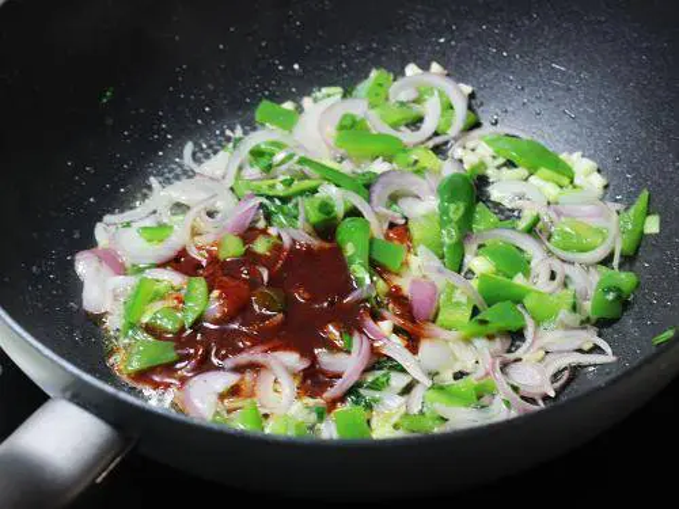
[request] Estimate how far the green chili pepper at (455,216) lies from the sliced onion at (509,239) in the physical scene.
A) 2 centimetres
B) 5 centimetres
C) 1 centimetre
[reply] A)
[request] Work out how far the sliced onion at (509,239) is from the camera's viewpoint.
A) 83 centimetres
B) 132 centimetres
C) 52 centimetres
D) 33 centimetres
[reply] C)
